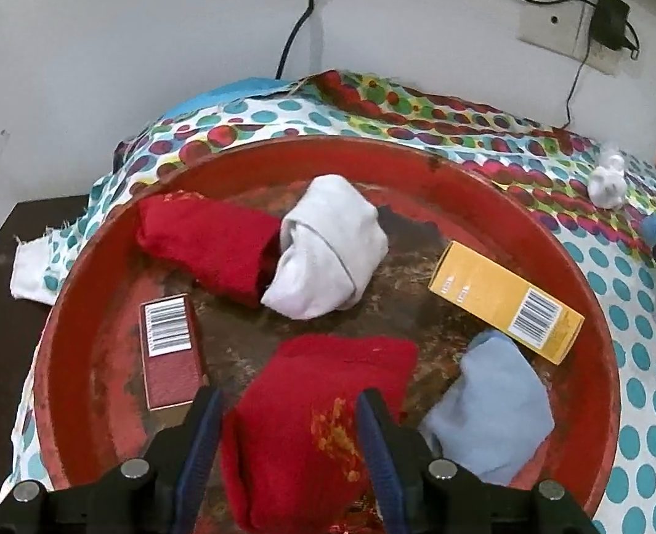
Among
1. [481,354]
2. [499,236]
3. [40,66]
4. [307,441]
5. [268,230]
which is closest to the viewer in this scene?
[307,441]

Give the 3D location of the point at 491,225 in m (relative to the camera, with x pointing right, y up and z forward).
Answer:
(0.126, 0.033, 0.271)

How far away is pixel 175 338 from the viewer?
0.171 m

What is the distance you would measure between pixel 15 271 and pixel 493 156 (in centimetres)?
61.8

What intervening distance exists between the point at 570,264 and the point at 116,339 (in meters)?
0.294

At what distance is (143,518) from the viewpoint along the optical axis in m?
0.056

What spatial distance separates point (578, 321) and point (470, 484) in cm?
14.3

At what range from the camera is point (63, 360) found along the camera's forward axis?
0.158m

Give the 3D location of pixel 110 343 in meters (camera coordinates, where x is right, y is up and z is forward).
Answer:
(-0.129, -0.045, 0.196)

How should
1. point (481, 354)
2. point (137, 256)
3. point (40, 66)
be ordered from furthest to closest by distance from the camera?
1. point (40, 66)
2. point (137, 256)
3. point (481, 354)

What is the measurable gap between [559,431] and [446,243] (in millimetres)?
154

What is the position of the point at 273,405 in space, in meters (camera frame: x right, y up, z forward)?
(-0.019, -0.050, 0.130)

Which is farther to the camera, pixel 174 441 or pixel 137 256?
pixel 137 256

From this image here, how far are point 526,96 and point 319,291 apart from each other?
440 millimetres

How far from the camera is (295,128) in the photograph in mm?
326

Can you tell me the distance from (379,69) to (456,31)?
11.0 centimetres

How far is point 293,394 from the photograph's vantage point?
13.2 cm

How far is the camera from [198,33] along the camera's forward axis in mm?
363

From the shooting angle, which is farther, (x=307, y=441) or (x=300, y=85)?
(x=300, y=85)

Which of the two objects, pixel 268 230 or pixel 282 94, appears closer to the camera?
pixel 268 230

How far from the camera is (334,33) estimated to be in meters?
0.378

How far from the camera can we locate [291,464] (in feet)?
0.384

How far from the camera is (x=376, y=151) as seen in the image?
0.290 meters
